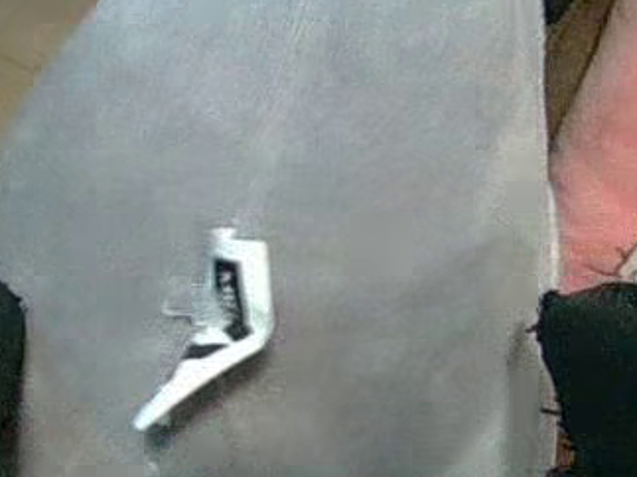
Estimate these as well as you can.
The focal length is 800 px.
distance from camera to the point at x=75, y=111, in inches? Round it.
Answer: 4
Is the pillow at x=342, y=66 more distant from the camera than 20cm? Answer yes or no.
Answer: no
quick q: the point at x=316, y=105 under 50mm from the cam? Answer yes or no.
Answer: no
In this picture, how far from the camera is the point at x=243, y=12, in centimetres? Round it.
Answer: 9
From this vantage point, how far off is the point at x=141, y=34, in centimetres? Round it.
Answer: 9
